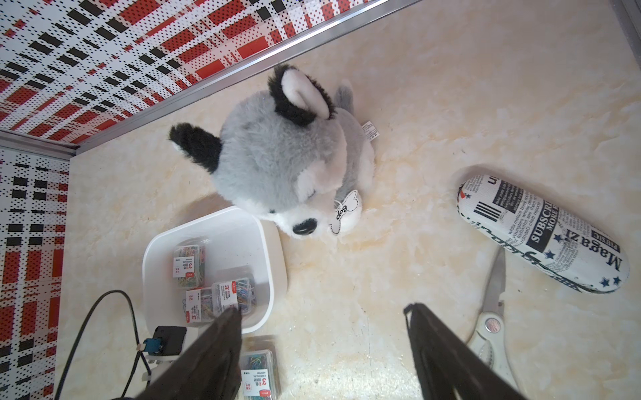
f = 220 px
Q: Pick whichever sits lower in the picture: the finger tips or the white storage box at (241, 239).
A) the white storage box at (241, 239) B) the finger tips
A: B
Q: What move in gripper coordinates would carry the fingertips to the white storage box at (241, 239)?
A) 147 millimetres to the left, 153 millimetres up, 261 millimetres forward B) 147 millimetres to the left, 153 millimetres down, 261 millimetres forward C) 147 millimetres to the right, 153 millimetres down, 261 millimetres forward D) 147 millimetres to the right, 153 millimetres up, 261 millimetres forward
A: B
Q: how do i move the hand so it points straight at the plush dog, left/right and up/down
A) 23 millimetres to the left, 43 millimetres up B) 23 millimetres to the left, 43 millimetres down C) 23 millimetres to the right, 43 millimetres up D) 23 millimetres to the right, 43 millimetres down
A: A
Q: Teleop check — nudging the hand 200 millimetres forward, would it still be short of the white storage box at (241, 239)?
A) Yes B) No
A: A
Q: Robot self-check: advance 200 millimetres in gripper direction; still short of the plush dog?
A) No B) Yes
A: A
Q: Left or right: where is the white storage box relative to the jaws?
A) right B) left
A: B
